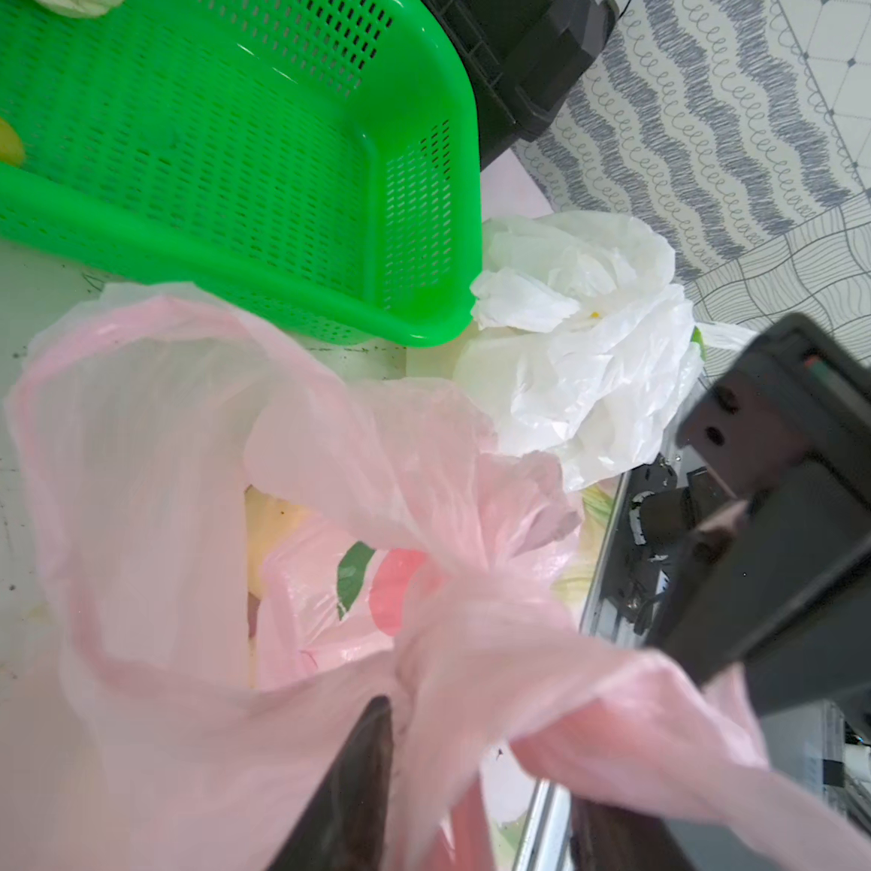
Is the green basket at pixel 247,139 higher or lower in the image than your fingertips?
Higher.
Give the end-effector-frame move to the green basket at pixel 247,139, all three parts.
Left 16.6 cm, then up 10.3 cm, then forward 35.2 cm.
